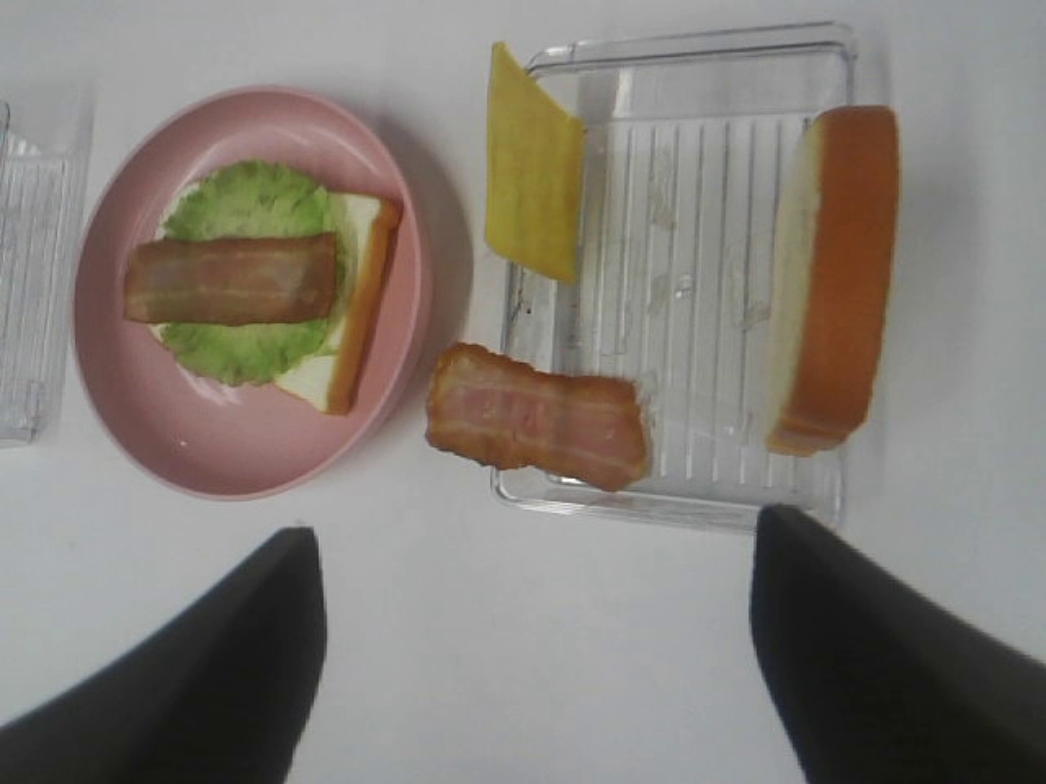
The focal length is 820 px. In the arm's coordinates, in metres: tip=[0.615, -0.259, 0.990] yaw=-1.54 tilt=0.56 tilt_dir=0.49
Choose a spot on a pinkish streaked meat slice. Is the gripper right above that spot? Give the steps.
Pinkish streaked meat slice: pixel (499, 412)
Spot straight below the gripper: (661, 507)
Offset right in the image ≈ -0.055 m
Offset up in the image ≈ 0.038 m
Image right, in the arm's axes = (cos(yaw), sin(yaw)) = (cos(-1.54), sin(-1.54)) = (0.031, -1.000)
Image up, in the arm's axes = (-sin(yaw), cos(yaw)) = (1.000, 0.031)
Move = offset right × image right + offset up × image up = -0.055 × (0.031, -1.000) + 0.038 × (1.000, 0.031) = (0.036, 0.056) m
Goal = tip + move = (0.615, -0.259) + (0.036, 0.056) = (0.651, -0.203) m
Length of the move = √(0.036² + 0.056²) = 0.067 m
Lined up (within 0.02 m)? 0.067 ≥ 0.02, so no
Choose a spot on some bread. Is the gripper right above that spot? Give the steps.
Bread: pixel (837, 211)
Spot straight below the gripper: (661, 507)
Offset right in the image ≈ 0.059 m
Offset up in the image ≈ 0.083 m
Image right, in the arm's axes = (cos(yaw), sin(yaw)) = (cos(-1.54), sin(-1.54)) = (0.031, -1.000)
Image up, in the arm's axes = (-sin(yaw), cos(yaw)) = (1.000, 0.031)
Move = offset right × image right + offset up × image up = 0.059 × (0.031, -1.000) + 0.083 × (1.000, 0.031) = (0.085, -0.056) m
Goal = tip + move = (0.615, -0.259) + (0.085, -0.056) = (0.700, -0.315) m
Length of the move = √(0.085² + (-0.056)²) = 0.102 m
Lined up (within 0.02 m)? 0.102 ≥ 0.02, so no
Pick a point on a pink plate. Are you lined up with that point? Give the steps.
Pink plate: pixel (213, 440)
Spot straight below the gripper: (661, 507)
Offset right in the image ≈ -0.226 m
Offset up in the image ≈ 0.031 m
Image right, in the arm's axes = (cos(yaw), sin(yaw)) = (cos(-1.54), sin(-1.54)) = (0.031, -1.000)
Image up, in the arm's axes = (-sin(yaw), cos(yaw)) = (1.000, 0.031)
Move = offset right × image right + offset up × image up = -0.226 × (0.031, -1.000) + 0.031 × (1.000, 0.031) = (0.024, 0.227) m
Goal = tip + move = (0.615, -0.259) + (0.024, 0.227) = (0.639, -0.032) m
Length of the move = √(0.024² + 0.227²) = 0.228 m
Lined up (within 0.02 m)? 0.228 ≥ 0.02, so no
